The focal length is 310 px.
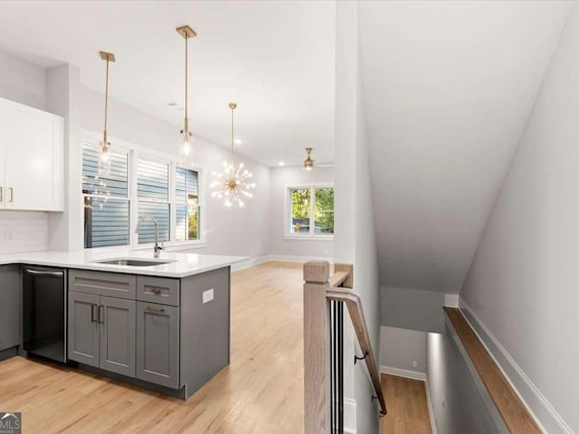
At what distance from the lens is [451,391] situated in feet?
12.3

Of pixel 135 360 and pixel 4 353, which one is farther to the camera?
pixel 4 353

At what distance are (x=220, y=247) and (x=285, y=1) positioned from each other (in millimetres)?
5436

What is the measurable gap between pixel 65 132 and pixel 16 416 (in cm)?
288

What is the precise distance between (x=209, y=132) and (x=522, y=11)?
5.15 metres

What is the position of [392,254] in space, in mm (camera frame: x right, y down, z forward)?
(1277, 469, 3903)

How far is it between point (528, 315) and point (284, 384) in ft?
6.00

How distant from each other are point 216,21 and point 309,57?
102 centimetres

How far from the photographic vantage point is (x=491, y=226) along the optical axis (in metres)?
2.92

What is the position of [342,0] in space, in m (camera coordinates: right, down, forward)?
(0.32, -1.32, 1.90)

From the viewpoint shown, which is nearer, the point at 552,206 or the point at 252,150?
the point at 552,206

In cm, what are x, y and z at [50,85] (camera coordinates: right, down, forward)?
(-284, -156, 361)

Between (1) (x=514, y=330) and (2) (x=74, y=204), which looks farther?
(2) (x=74, y=204)

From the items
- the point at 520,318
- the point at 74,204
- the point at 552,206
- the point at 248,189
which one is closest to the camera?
the point at 552,206

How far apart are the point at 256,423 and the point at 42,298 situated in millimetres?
2235

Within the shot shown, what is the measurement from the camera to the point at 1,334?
275 centimetres

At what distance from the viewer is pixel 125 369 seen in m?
2.37

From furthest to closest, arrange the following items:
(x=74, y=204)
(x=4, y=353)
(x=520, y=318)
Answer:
(x=74, y=204) > (x=4, y=353) > (x=520, y=318)

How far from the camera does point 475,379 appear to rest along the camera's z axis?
8.88ft

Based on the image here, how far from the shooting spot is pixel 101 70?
11.9 feet

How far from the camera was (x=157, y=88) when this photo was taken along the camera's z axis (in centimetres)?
408

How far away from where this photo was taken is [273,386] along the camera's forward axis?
250 centimetres

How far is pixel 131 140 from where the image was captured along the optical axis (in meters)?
4.77
